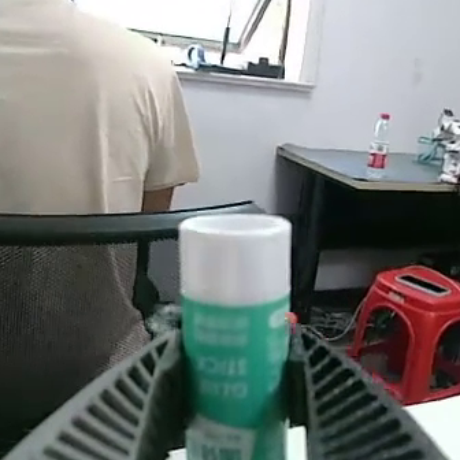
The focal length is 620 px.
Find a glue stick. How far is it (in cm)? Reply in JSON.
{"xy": [234, 322], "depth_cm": 10.7}
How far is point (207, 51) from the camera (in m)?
2.203
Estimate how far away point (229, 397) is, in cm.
11.1
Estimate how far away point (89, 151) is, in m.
0.671
